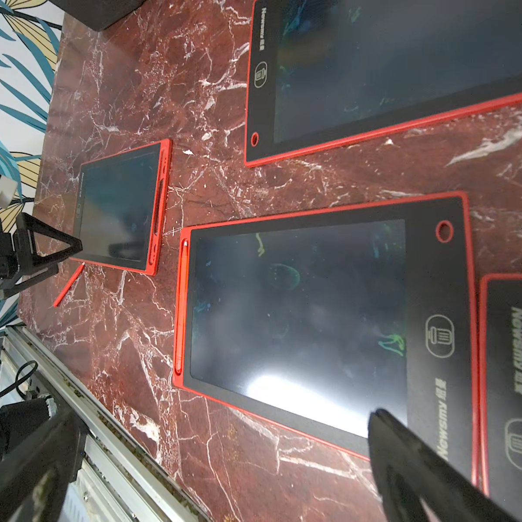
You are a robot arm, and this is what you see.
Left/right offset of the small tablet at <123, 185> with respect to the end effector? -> 0.13 m to the left, roughly.
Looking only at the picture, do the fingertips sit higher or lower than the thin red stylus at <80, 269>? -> In the picture, the fingertips appear lower than the thin red stylus at <80, 269>.
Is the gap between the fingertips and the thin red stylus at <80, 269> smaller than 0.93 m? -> Yep.
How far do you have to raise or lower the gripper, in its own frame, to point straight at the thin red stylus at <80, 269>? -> Shift 0.13 m down.
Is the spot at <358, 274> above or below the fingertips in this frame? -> The spot at <358, 274> appears above the fingertips in the frame.
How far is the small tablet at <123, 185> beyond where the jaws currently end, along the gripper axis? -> About 0.31 m along the axis.
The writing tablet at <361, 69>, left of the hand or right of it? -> The writing tablet at <361, 69>? right.
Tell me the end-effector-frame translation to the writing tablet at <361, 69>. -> It's 0.09 m to the right, 0.11 m up and 0.17 m forward in the gripper's frame.
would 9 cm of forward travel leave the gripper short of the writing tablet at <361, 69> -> Yep.
